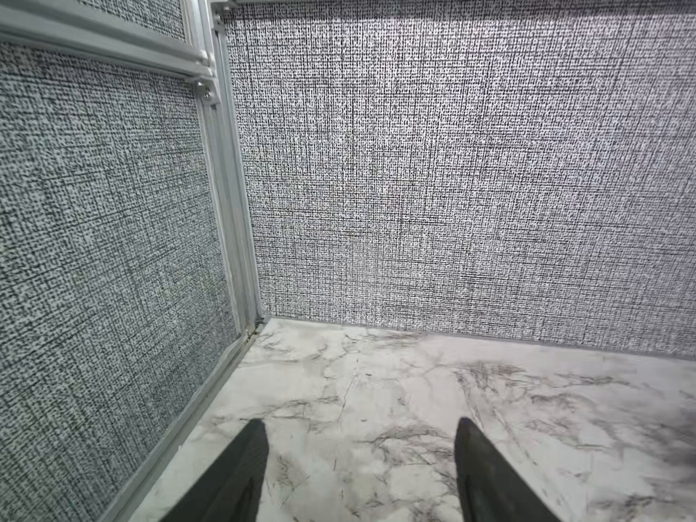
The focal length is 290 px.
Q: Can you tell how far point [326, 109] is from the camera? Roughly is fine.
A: Approximately 446 millimeters
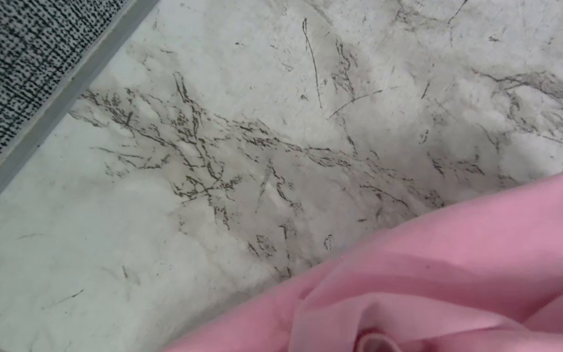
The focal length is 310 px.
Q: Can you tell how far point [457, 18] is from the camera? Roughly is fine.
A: Approximately 204 millimeters
